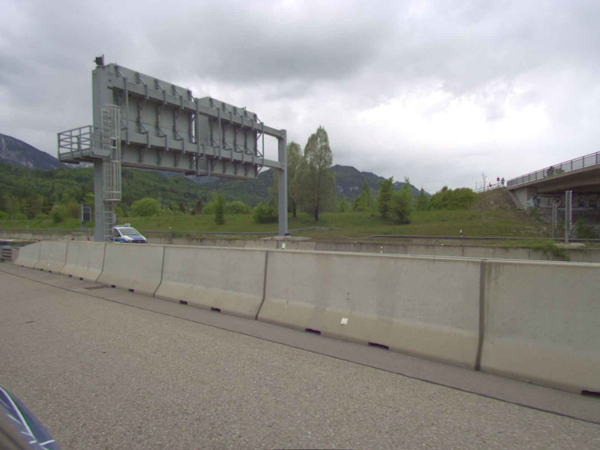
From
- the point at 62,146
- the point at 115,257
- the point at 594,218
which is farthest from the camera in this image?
the point at 594,218

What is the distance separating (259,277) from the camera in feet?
21.0

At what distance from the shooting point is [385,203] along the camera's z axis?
192 ft

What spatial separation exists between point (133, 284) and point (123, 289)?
1.34ft

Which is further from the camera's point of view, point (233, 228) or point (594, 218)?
point (233, 228)

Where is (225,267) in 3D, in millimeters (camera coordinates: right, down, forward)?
(-1399, 769, 7095)

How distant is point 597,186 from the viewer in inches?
1900

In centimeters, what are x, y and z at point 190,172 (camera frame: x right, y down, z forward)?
(-717, -333, 2476)

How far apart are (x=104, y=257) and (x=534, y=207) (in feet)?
199

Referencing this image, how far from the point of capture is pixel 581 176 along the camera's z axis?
138 ft

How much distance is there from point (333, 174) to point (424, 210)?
18394 millimetres

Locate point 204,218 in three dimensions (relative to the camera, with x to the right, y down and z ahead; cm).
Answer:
(-1940, -124, 7742)

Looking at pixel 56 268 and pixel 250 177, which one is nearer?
pixel 56 268

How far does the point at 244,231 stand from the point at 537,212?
43.4m

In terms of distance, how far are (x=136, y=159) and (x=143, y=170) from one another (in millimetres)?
1681

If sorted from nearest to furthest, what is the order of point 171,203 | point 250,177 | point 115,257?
point 115,257 < point 250,177 < point 171,203

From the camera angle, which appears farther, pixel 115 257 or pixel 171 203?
pixel 171 203

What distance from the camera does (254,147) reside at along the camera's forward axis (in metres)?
28.7

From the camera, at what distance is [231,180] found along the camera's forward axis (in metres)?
28.3

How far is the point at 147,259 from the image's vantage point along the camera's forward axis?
9.16 m

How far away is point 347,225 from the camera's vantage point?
2262 inches

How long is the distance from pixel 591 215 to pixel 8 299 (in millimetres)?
61460

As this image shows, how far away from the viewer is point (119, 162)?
19676 millimetres
